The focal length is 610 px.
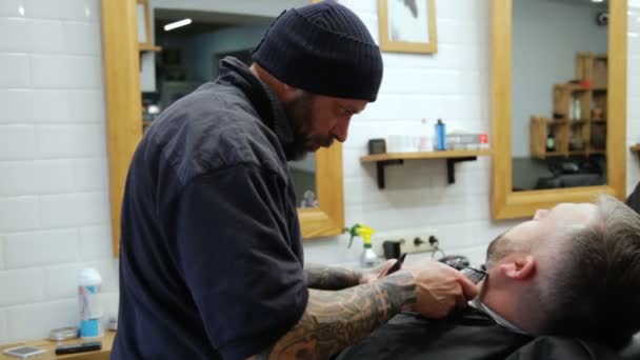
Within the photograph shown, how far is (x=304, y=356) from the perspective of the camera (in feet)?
3.64

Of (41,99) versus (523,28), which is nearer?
(41,99)

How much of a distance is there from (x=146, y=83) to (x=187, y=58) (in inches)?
6.9

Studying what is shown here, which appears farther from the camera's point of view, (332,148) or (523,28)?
(523,28)

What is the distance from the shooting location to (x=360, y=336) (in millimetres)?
1210

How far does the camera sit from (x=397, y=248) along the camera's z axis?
2621 mm

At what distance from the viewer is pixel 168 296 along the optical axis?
46.0 inches

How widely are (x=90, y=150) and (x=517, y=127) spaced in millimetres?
2006

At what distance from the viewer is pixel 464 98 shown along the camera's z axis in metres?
2.87

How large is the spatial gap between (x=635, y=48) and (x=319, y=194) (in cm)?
200

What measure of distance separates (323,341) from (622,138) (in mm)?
2693

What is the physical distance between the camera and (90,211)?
2178 mm

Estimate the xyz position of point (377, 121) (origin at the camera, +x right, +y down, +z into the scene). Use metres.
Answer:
(0.25, -0.25, 2.65)

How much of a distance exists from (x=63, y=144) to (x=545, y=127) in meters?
2.31

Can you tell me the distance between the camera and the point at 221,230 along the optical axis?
101cm

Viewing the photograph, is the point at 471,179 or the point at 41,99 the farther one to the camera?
the point at 471,179

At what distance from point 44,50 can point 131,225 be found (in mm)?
1159

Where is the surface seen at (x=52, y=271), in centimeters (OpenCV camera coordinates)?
(-93, 32, 213)

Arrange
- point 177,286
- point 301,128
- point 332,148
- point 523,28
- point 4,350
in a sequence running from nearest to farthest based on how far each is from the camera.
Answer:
point 177,286, point 301,128, point 4,350, point 332,148, point 523,28

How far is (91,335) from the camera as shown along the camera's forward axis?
211 cm

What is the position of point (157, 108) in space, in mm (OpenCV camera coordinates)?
(-596, -260, 2246)

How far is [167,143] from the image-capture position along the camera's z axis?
3.64ft

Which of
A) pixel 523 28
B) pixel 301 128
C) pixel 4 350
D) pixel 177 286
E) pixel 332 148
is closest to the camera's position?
pixel 177 286
